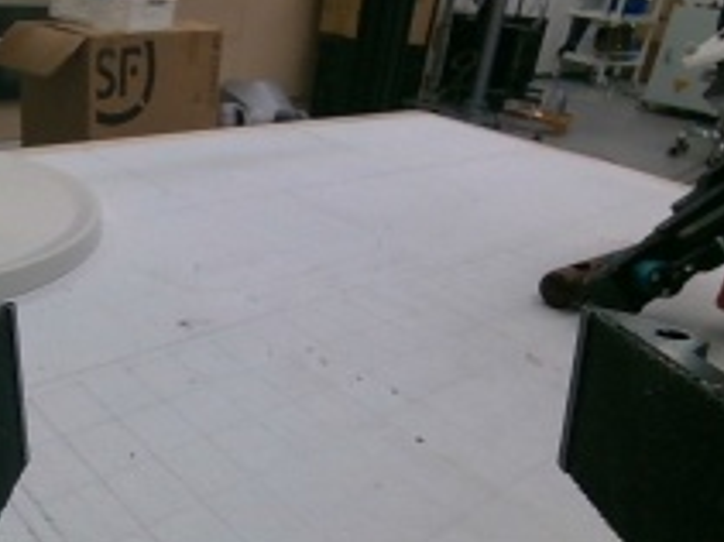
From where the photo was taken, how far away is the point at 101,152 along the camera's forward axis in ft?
1.670

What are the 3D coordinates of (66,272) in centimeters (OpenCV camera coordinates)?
(-13.6, 0.0, 32.8)

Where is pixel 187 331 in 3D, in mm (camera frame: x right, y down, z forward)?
(-72, 25, 299)

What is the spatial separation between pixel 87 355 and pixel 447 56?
3.787 metres

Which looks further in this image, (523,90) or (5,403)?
(523,90)

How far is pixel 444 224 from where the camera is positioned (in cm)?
47.8

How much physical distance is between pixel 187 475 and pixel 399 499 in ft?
0.215

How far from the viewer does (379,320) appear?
0.339 metres

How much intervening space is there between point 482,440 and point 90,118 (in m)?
1.845

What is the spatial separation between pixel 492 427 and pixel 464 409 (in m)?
0.012

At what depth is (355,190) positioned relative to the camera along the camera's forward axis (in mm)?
514

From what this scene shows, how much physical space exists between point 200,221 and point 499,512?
0.811 feet

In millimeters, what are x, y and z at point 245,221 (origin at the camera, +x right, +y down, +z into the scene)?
(-68, -29, 427)

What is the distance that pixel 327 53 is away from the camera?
3.867 meters

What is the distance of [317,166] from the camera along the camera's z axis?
55.2 cm

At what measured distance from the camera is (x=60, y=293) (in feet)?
1.019

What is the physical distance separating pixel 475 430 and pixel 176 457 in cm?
10.8

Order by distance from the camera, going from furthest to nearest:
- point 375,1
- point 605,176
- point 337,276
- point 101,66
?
point 375,1 → point 101,66 → point 605,176 → point 337,276

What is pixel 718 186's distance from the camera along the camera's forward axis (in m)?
0.381

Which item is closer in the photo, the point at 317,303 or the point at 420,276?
the point at 317,303

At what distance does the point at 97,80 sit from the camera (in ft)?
6.135

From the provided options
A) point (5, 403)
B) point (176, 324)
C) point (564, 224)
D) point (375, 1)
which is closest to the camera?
point (5, 403)

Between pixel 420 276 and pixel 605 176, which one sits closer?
pixel 420 276
